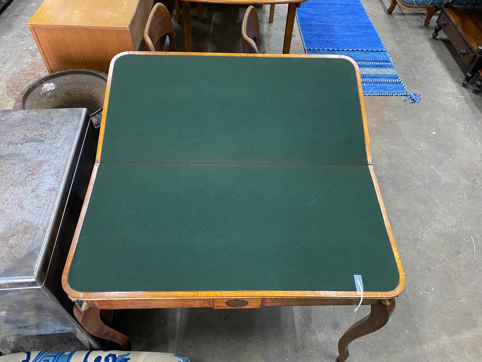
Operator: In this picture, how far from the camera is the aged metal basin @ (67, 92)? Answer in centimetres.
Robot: approximately 203.4 centimetres
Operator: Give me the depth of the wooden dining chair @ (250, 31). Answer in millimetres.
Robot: approximately 1960 millimetres
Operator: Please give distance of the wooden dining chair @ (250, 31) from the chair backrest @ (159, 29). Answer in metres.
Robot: approximately 0.433 metres
